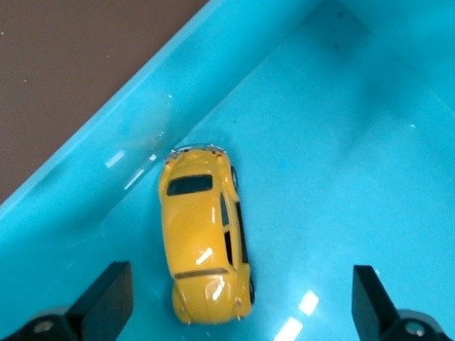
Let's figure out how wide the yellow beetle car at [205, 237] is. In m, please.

0.048 meters

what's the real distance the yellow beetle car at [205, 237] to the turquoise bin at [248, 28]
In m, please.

0.112 meters

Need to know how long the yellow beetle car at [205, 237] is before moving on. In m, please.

0.103 meters

